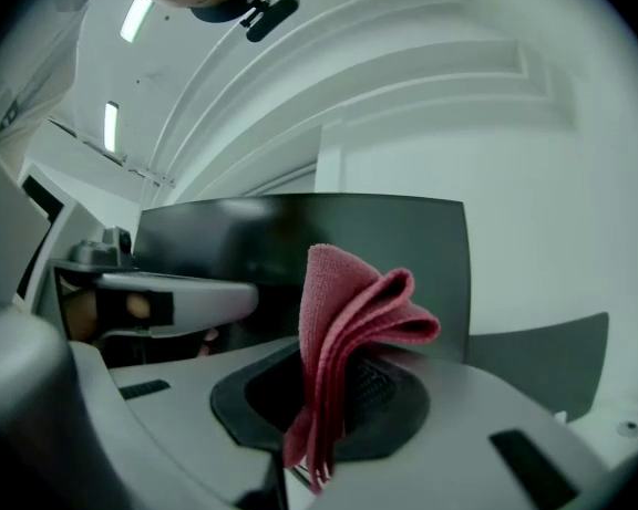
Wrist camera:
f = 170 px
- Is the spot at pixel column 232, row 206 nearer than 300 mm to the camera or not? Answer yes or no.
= Yes.
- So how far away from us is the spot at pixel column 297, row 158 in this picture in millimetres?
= 854
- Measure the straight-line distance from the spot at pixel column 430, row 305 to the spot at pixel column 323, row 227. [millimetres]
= 164
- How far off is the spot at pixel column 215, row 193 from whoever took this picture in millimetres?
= 1261
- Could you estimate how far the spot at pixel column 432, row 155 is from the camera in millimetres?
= 374
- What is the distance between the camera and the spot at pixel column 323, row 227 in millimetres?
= 204
